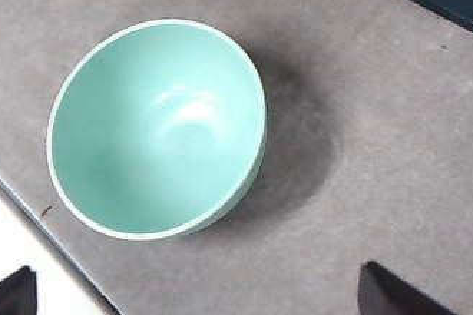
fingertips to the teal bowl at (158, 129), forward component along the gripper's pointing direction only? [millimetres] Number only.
258

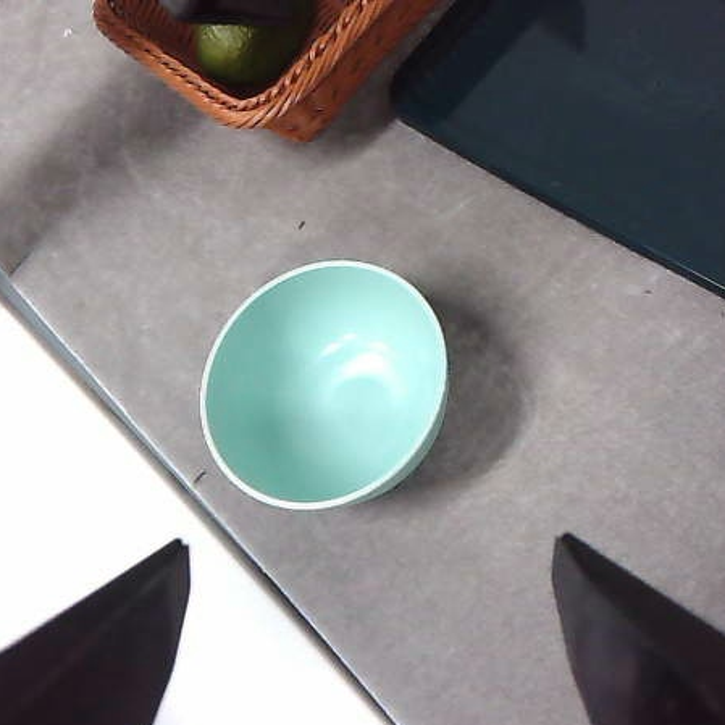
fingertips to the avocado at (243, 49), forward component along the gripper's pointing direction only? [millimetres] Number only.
385

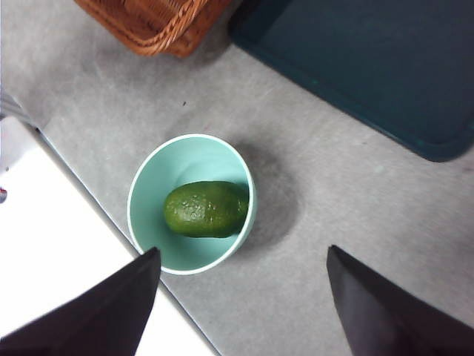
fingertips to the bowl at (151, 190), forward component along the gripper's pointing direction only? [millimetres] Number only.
189

